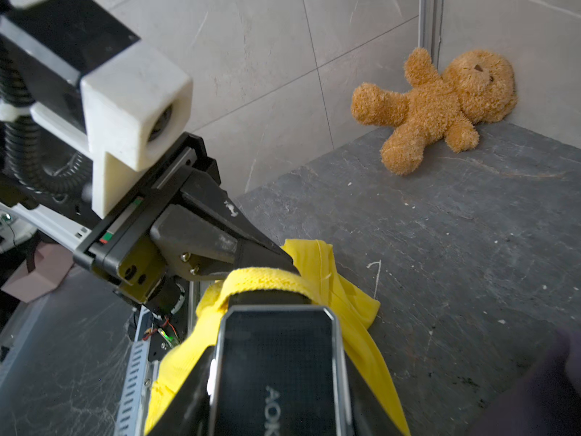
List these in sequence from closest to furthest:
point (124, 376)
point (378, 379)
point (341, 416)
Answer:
point (341, 416), point (378, 379), point (124, 376)

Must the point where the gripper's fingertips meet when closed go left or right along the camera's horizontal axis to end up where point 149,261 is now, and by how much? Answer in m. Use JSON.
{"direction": "left", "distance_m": 0.080}

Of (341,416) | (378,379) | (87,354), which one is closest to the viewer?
(341,416)

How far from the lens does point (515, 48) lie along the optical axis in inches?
18.79

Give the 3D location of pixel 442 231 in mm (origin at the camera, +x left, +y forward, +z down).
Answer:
(-243, 408, 21)

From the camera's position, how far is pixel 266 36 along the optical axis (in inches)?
21.48

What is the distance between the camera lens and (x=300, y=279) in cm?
11.2

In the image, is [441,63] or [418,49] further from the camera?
[441,63]

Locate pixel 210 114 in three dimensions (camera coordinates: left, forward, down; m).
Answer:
(0.204, 0.605, -0.241)

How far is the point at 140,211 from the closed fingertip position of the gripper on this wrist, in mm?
108

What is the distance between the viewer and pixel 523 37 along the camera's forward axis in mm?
461

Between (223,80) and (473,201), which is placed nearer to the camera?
(473,201)

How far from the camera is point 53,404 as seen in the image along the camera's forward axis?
42.5 cm

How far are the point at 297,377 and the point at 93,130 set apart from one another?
9.9 centimetres

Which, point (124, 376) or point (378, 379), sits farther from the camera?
point (124, 376)

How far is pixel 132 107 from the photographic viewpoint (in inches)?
2.91

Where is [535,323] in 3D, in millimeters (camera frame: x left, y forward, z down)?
(-278, 295, 113)

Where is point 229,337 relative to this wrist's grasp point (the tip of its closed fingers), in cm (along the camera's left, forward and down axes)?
(1.5, -1.7, -1.5)

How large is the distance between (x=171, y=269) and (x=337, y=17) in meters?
0.633

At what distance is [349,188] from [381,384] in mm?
354

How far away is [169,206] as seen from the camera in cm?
14.0

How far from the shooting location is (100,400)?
0.401m

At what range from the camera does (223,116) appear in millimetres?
614

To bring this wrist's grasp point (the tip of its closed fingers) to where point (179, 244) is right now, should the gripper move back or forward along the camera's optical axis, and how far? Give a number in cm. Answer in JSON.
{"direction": "forward", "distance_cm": 3.9}

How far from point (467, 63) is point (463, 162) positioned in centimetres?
17.4

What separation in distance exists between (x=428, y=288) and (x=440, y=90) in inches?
15.03

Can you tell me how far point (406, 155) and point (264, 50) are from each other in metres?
0.384
